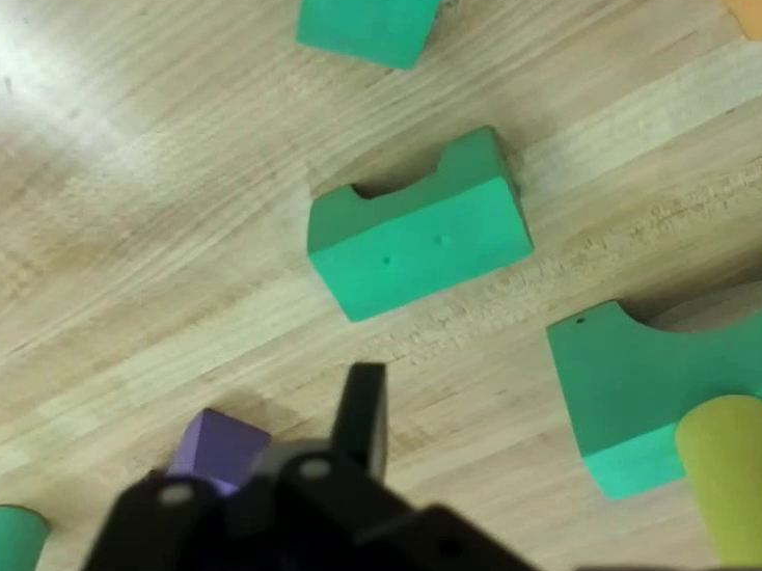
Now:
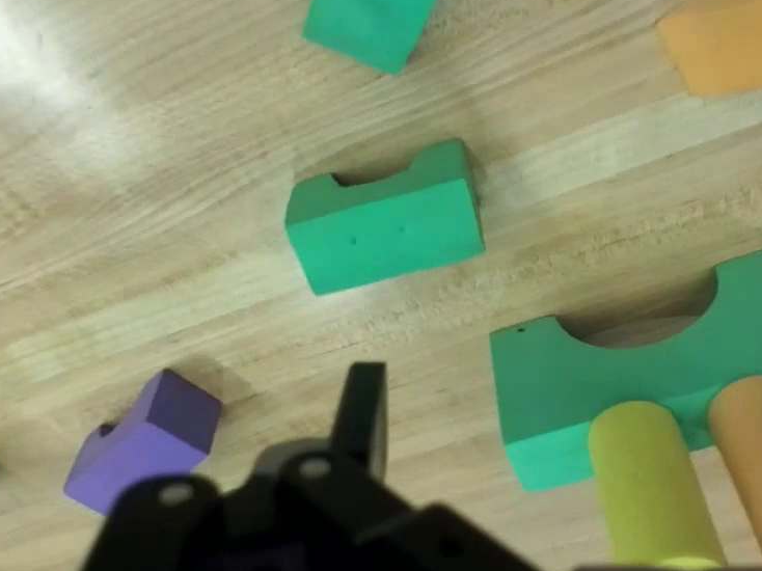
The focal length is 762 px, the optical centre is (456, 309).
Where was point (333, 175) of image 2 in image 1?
[353, 187]
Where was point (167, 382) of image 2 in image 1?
[209, 421]
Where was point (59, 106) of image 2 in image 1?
[42, 154]
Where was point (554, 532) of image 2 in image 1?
[635, 515]
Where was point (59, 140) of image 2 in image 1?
[49, 190]
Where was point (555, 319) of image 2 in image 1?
[618, 303]
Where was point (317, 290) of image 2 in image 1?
[352, 317]
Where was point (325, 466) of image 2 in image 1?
on the gripper
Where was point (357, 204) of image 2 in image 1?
[384, 220]
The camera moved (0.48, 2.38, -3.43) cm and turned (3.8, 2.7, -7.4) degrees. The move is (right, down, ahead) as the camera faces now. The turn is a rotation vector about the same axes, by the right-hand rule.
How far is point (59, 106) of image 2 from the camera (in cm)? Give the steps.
Same point in image 1: (42, 154)
Lens distortion: small
With the camera's turn undone = (42, 154) rotated by (-3.8, -2.7, 7.4) degrees = (21, 148)
Parallax in y = 148 - 106 = 42 px
Pixels from centre = 148 - 309 = -161 px
Depth = (focal length * move down - pixels from centre * move ahead) / parallax = (762 * 2.38 - (-161) * (-3.43)) / 42 = (1813.56 - 552.23) / 42 = 1261.33 / 42 = 30.0 cm
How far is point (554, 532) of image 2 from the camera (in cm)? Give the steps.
Same point in image 1: (635, 515)
Lens distortion: small
With the camera's turn undone = (635, 515) rotated by (-3.8, -2.7, 7.4) degrees = (569, 587)
Parallax in y = 587 - 532 = 55 px
Pixels from centre = 587 - 309 = 278 px
Depth = (focal length * move down - pixels from centre * move ahead) / parallax = (762 * 2.38 - 278 * (-3.43)) / 55 = (1813.56 - (-953.54)) / 55 = 2767.1 / 55 = 50.3 cm
